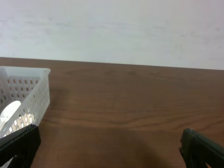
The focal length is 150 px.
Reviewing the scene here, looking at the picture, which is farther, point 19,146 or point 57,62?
point 57,62

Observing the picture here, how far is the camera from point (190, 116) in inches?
14.83

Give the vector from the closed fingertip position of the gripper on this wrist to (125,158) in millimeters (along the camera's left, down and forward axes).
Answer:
(-25, 98, 173)

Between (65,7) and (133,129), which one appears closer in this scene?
(133,129)

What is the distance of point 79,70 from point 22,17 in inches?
10.70

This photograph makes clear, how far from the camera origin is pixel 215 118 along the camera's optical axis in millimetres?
378

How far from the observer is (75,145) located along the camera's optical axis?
0.932ft

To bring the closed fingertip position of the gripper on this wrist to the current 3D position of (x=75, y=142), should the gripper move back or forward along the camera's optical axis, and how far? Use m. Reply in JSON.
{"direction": "forward", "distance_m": 0.194}

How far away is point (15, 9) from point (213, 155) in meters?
0.64

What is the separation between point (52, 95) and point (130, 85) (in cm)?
23.8

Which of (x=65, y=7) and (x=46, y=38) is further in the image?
(x=46, y=38)

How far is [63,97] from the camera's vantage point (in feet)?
1.34

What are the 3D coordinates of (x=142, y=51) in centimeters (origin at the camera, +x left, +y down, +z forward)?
(-12.1, -12.9, 60.3)

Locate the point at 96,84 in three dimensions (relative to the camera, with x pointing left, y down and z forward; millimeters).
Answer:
(49, 2, 477)

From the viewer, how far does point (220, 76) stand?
23.44 inches

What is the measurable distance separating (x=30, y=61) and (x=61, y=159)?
18.36 inches

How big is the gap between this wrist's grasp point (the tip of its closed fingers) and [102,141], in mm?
218

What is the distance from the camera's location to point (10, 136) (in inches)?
2.82

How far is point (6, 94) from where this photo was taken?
36.1cm

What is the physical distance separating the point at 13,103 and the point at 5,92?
0.124ft

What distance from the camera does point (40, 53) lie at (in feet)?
1.97

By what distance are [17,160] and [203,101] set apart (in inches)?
18.82

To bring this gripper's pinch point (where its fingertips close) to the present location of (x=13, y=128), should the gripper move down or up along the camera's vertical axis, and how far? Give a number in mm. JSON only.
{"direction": "down", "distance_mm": 31}

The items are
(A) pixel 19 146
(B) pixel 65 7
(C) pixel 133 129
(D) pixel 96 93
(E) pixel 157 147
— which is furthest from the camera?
(B) pixel 65 7

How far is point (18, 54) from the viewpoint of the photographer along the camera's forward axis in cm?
59.9

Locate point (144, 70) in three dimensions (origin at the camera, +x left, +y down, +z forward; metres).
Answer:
(-0.124, -0.052, 0.590)

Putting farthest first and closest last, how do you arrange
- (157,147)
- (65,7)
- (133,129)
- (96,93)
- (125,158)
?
(65,7) → (96,93) → (133,129) → (157,147) → (125,158)
